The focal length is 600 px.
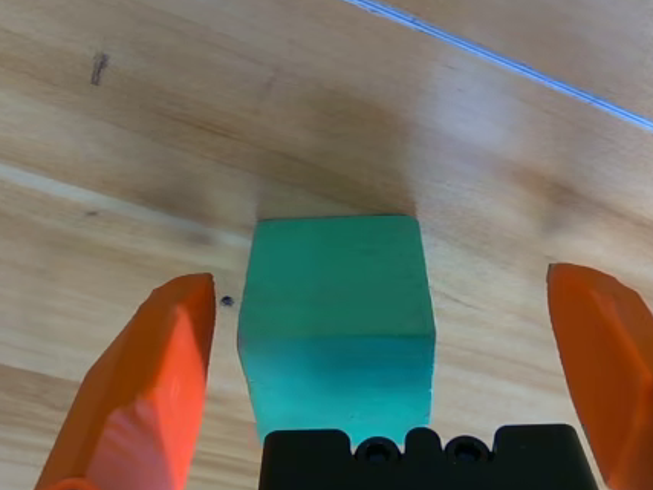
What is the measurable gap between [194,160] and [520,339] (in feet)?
0.353

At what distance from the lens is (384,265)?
0.435 feet

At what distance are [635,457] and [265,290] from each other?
0.251 feet

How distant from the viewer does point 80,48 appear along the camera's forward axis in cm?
12.5

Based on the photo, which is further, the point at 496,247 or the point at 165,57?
the point at 496,247

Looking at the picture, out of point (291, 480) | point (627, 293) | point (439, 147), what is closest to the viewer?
point (291, 480)

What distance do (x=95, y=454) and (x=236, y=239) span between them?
7.9cm

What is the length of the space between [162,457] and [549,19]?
110 mm

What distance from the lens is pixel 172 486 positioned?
10.6 centimetres

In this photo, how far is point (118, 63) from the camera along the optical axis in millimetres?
127

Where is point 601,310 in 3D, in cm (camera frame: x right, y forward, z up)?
(5.3, 11.4, -1.3)

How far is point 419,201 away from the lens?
0.148 meters

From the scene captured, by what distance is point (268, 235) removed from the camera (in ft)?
0.480

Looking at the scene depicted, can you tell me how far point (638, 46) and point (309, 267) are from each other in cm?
8.2

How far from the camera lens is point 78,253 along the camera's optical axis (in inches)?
6.32

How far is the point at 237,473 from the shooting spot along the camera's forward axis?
0.231 meters

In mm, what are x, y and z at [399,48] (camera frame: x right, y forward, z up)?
(15, 123, 40)

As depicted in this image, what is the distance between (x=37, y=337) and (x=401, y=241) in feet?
0.381

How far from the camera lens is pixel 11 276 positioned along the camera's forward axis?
6.54 inches

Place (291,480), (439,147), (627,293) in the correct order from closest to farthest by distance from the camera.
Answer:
(291,480), (627,293), (439,147)

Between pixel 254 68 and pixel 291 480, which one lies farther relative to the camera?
pixel 254 68

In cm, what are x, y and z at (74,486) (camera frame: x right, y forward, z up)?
(-3.3, 8.0, -3.2)
